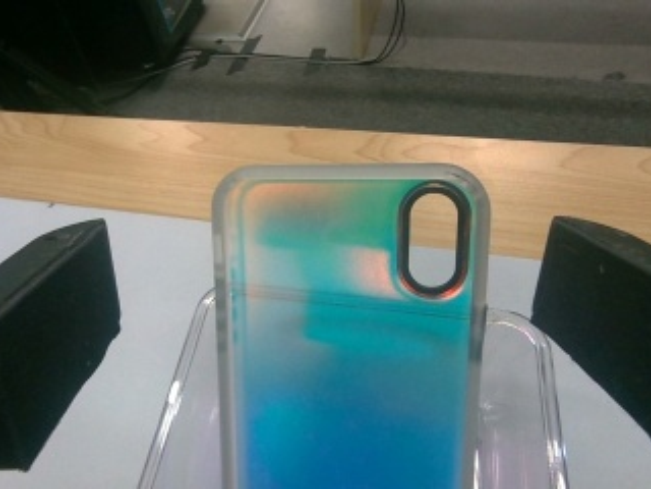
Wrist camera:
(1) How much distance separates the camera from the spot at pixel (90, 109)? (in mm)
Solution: 1377
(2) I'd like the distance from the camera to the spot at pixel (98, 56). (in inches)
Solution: 54
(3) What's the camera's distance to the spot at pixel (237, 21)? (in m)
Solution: 1.68
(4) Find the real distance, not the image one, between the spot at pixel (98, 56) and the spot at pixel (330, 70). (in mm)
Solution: 752
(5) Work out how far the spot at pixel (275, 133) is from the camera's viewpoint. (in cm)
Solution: 32
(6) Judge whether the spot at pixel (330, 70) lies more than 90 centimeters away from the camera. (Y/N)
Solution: Y
